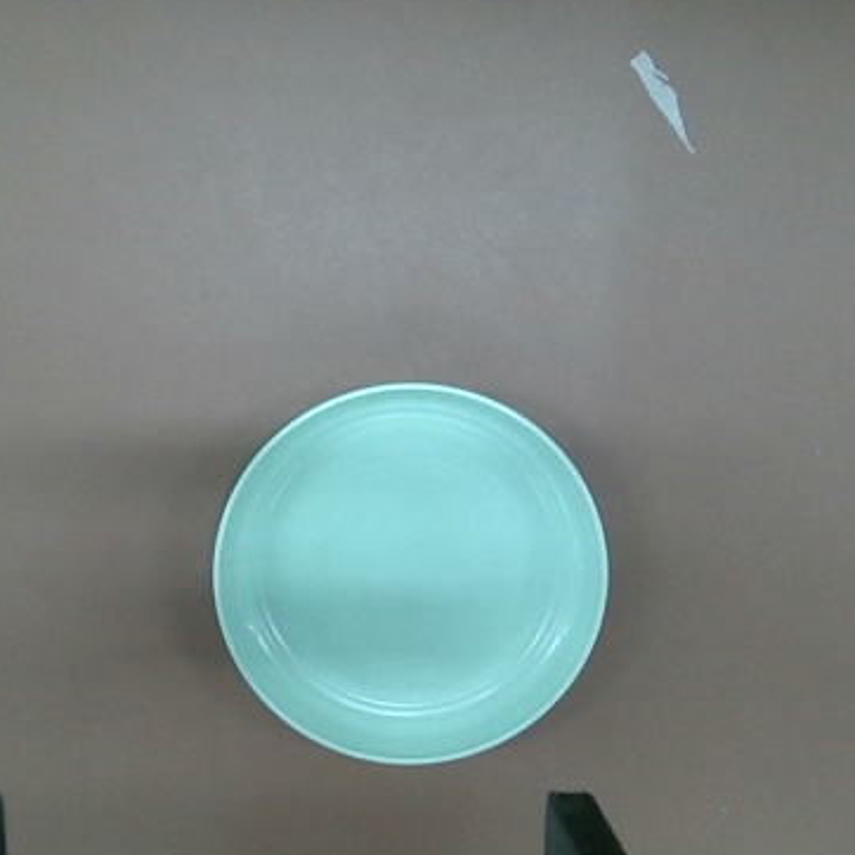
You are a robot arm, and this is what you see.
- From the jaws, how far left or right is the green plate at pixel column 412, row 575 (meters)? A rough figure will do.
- 0.05 m to the right
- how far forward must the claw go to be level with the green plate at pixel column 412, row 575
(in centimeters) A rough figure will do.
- Roughly 31 cm
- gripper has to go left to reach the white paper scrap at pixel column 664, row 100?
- No
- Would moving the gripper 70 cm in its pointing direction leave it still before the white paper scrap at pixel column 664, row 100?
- No
